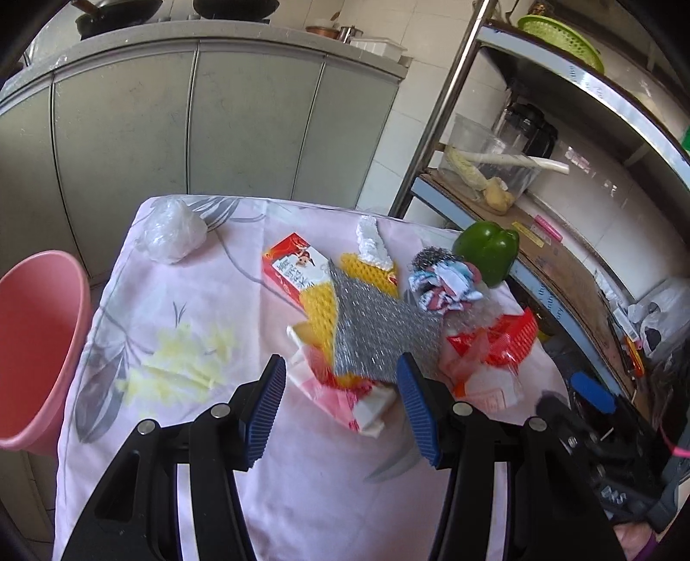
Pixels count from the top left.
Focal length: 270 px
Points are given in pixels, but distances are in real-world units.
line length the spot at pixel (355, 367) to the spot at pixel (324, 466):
7.6cm
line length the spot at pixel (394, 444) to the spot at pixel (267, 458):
9.1cm
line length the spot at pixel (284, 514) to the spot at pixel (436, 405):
12.2cm
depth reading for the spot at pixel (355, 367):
14.1cm
